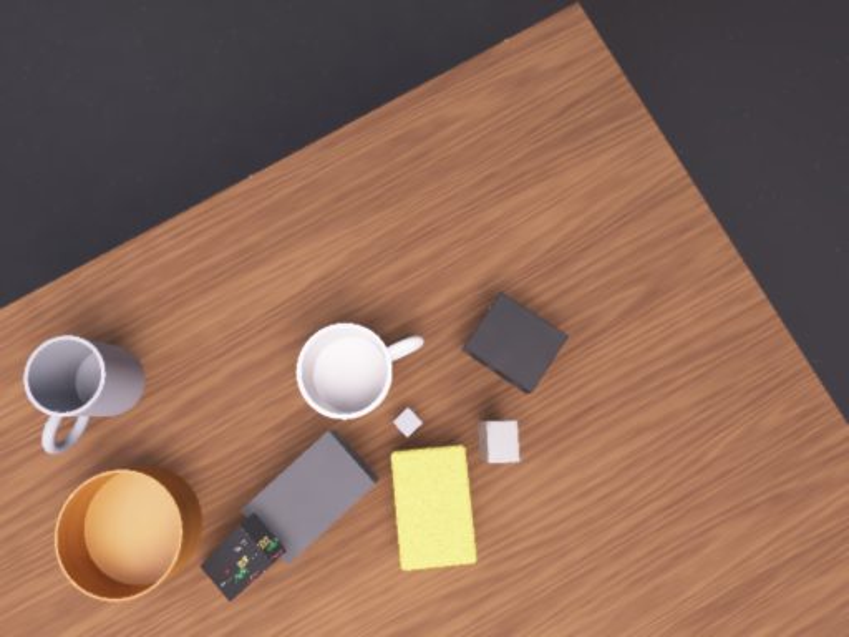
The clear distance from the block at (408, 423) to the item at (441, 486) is 12mm.
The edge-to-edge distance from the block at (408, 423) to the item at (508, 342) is 75mm.
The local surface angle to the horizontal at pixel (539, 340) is 0°.
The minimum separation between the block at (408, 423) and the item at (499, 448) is 54mm.
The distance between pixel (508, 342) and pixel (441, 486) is 144mm.
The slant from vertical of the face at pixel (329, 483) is 90°.
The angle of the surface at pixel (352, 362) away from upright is 90°.
